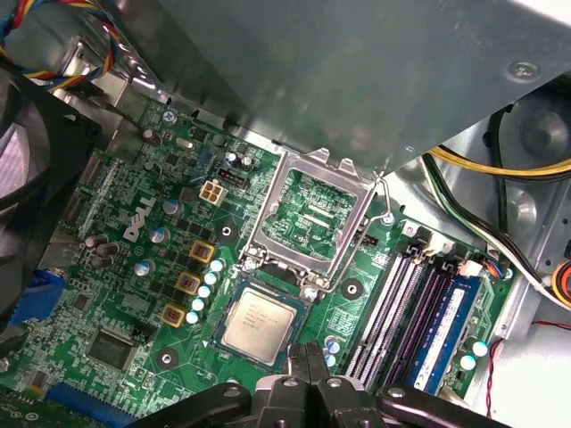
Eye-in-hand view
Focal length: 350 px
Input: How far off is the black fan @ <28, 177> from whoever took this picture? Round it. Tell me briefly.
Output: 13 centimetres or so.
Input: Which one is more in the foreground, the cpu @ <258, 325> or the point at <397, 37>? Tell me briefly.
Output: The point at <397, 37>.
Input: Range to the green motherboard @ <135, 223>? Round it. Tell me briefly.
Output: The green motherboard @ <135, 223> sits about 19 centimetres away.
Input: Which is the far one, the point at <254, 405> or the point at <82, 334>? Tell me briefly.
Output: Looks like the point at <82, 334>.
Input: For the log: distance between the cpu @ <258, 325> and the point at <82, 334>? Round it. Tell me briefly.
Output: ~10 centimetres
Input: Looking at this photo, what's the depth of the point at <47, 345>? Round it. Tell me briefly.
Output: The depth is 19 centimetres.
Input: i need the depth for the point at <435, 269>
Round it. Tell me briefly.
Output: Somewhere near 19 centimetres.
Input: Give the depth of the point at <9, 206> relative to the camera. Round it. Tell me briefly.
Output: It's about 13 centimetres away.
